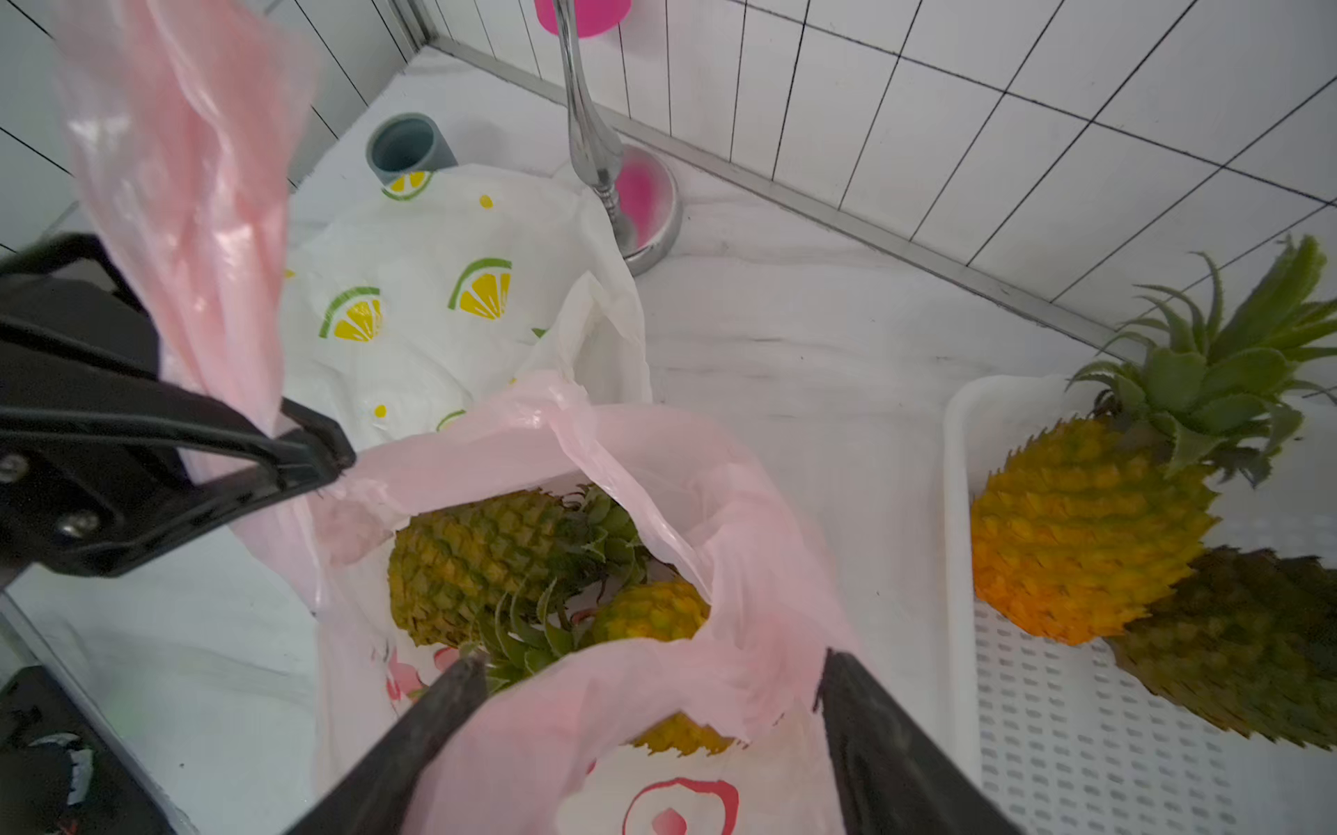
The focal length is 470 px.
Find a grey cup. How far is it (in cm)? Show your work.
Position in the image: (404, 148)
Edges: (365, 156), (443, 135)
Size in the image = √((443 - 365)² + (156 - 135)²) = 81 px
Physical size ≈ 8.2 cm
Depth = focal length · physical size / size in the image = 470 · 8.2 / 81 = 47.6 cm
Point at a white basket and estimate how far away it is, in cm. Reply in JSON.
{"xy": [962, 578], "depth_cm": 28.8}
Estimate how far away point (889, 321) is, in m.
0.450
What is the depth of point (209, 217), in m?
0.096
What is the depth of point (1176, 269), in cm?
34.7
